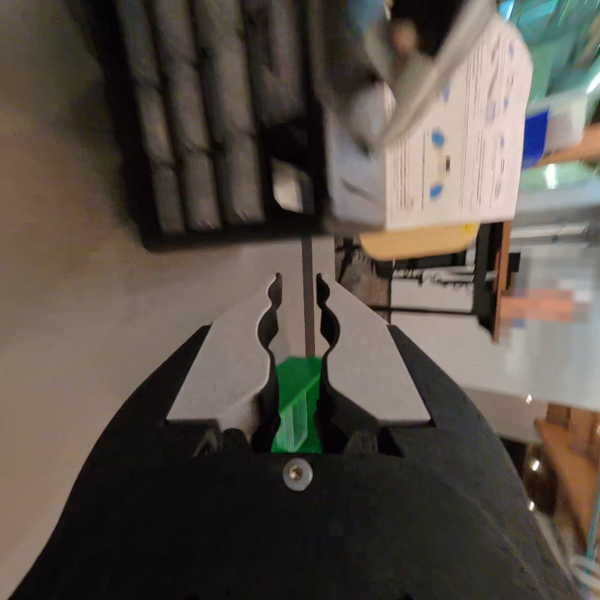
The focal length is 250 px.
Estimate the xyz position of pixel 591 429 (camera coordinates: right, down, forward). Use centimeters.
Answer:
(453.9, 201.5, 391.7)

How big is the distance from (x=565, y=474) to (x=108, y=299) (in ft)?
20.958

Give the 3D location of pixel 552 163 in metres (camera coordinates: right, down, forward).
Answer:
(2.042, -1.098, 2.032)

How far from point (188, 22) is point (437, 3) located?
163 mm

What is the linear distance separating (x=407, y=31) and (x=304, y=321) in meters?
0.470

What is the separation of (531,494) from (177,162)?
738.9 cm

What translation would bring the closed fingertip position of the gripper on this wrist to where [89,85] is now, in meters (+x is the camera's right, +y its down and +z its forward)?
(-0.183, -0.171, 0.066)

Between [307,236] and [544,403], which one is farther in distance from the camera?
[544,403]

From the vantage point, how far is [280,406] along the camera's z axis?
33.1cm

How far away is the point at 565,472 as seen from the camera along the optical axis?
4007 millimetres

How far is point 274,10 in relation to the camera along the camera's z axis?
0.459ft

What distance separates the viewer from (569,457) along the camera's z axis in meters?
4.143

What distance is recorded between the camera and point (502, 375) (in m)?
3.917

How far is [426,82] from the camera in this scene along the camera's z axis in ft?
0.517

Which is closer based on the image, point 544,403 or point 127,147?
point 127,147

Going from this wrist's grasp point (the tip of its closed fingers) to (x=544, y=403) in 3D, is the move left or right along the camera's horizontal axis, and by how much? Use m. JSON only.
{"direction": "right", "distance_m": 4.345}

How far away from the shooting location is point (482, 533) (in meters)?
0.042

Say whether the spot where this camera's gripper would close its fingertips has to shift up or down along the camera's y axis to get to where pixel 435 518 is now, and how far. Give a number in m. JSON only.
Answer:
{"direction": "down", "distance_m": 0.053}

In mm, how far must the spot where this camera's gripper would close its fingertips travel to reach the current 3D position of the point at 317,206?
43

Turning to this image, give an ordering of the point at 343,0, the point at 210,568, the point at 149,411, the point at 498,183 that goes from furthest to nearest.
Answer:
the point at 498,183, the point at 343,0, the point at 149,411, the point at 210,568

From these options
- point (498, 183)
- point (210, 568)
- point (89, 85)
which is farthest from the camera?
point (498, 183)

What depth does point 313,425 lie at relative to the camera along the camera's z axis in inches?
20.96

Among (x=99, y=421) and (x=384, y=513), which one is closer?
(x=384, y=513)

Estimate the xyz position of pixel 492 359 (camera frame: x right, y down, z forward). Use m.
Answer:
(2.996, 0.934, 3.927)

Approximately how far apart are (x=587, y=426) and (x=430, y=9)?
20.733 ft

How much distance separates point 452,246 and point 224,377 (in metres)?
0.481

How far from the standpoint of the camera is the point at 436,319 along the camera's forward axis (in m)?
4.175
